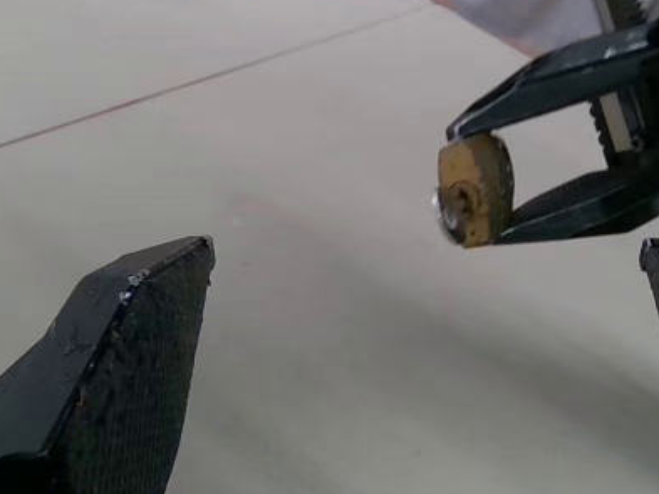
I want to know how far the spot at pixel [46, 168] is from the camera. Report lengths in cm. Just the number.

28.4

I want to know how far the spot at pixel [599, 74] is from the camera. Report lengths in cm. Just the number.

16.9

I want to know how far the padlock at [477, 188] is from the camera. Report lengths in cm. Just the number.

16.4

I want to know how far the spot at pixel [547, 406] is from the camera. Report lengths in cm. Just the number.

28.1

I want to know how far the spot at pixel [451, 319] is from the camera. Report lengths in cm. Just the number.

30.1

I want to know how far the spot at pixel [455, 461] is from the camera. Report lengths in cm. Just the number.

24.5

